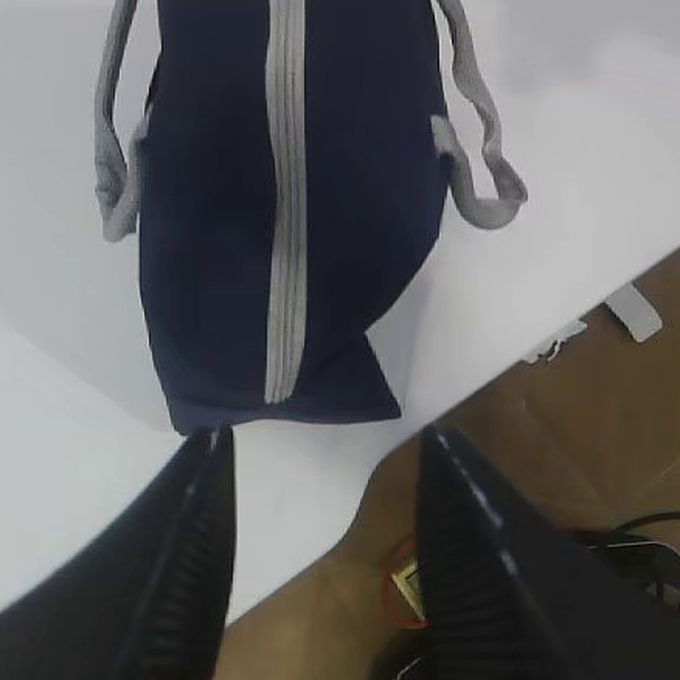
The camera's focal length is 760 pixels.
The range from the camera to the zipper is 291 mm.
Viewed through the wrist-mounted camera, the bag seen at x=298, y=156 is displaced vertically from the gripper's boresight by 13 mm up.
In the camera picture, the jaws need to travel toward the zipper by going up.
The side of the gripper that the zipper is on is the left.
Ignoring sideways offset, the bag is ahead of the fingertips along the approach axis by 189 mm.
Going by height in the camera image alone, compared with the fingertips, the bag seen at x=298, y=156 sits higher.
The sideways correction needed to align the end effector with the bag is 9 mm to the left.
